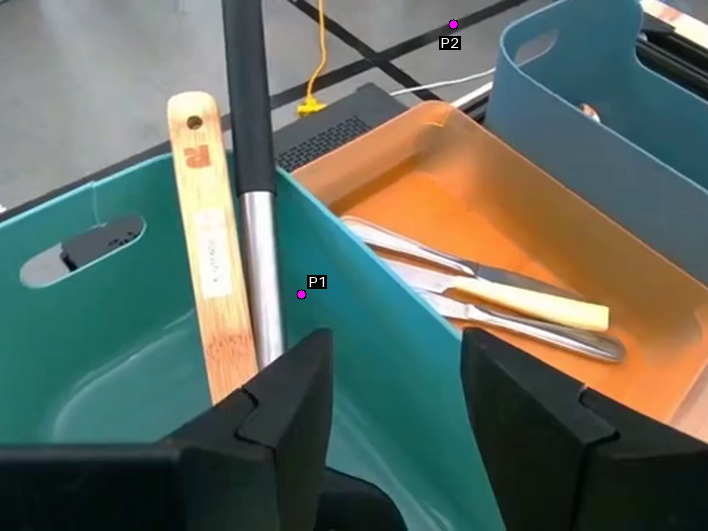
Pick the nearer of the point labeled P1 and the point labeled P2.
The point labeled P1
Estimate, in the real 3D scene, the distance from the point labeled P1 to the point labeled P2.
240.5 cm
